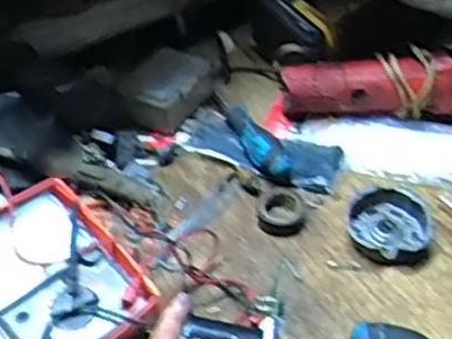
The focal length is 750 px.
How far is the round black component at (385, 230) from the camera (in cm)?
75.8
